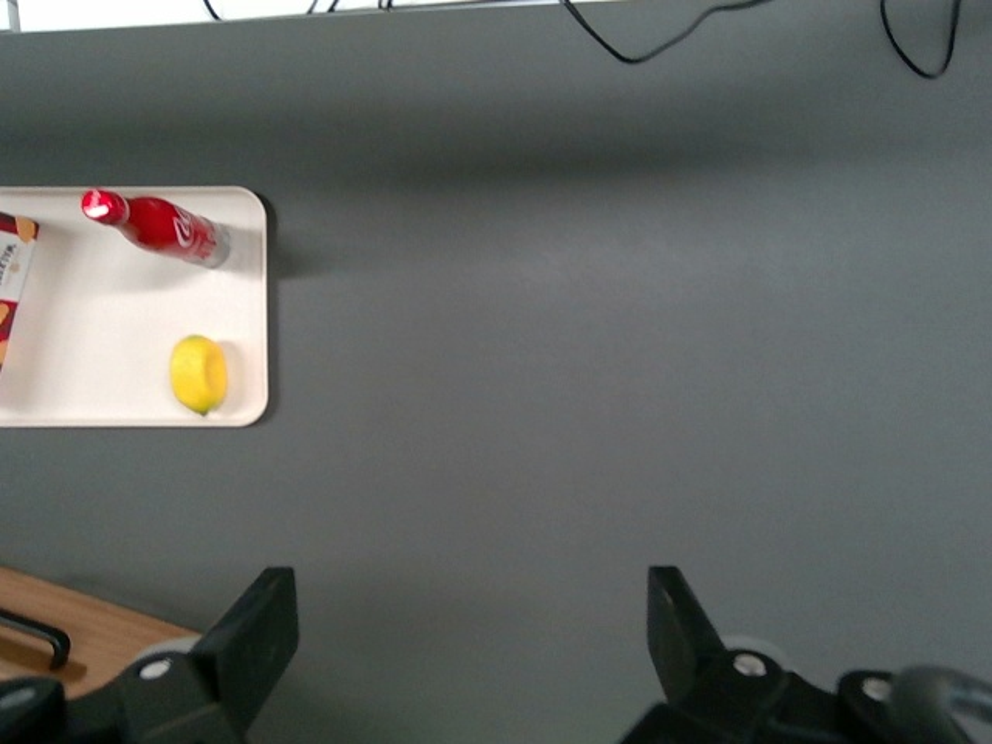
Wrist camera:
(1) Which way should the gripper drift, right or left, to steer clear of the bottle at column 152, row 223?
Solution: right
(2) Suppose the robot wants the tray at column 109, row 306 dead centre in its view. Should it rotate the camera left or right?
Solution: left
